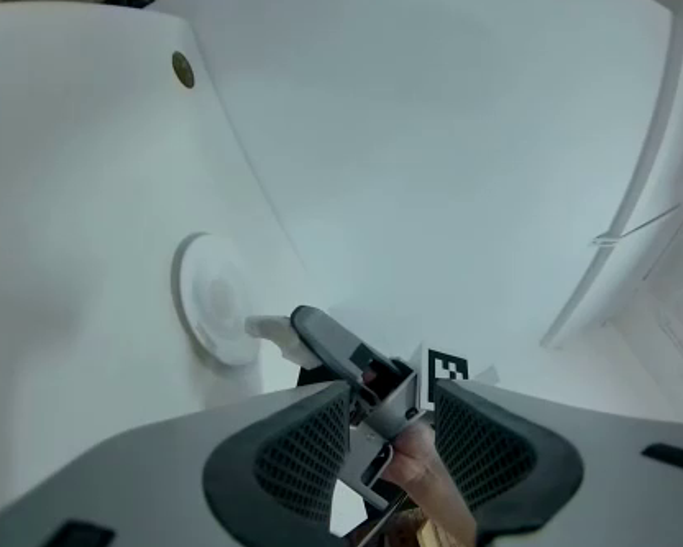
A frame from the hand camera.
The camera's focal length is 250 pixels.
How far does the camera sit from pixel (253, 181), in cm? 51.0 cm
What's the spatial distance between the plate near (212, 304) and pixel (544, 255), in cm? 118.6 cm
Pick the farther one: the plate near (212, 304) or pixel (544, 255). Pixel (544, 255)
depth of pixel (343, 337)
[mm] 214 mm
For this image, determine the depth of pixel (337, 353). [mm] 205 mm
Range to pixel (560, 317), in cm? 139.2 cm
